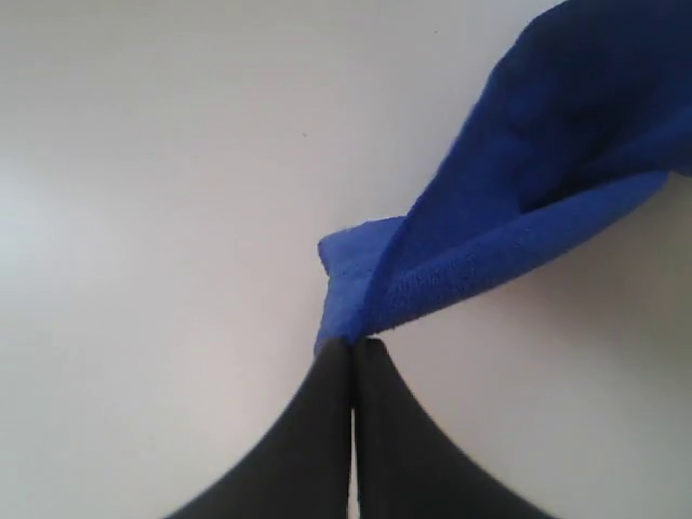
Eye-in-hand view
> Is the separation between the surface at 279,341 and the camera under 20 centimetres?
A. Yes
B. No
B.
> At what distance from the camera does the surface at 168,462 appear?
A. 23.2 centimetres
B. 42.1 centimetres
B.
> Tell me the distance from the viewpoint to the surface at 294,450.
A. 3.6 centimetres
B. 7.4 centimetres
B.
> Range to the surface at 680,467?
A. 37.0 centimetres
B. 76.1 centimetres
A.
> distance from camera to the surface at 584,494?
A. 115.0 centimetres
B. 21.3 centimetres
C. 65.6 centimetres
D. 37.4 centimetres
D.
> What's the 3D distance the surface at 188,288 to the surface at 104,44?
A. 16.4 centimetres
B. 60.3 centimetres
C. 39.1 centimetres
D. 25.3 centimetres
D.
